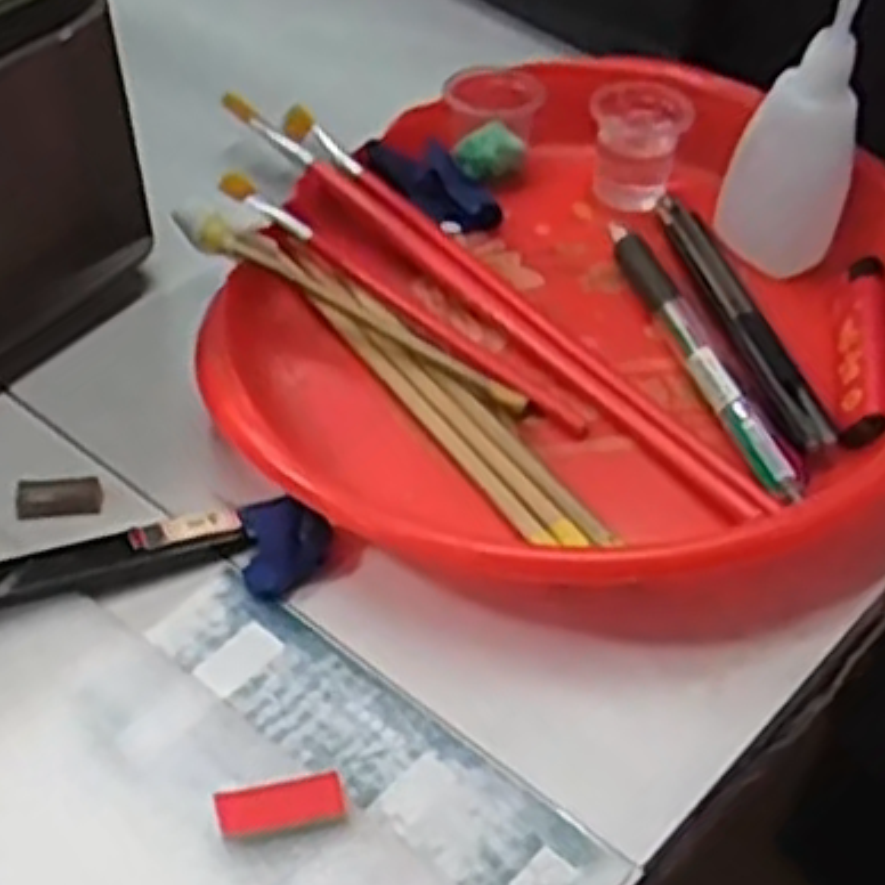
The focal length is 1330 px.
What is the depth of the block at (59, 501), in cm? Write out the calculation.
Edges: (14, 501), (104, 495)
Physical span: about 2.9 cm
Span in the image = sqrt((104 - 14)^2 + (501 - 495)^2) = 90 px
Depth = focal length * physical span / span in the image = 1330 * 2.9 / 90 = 42.9 cm
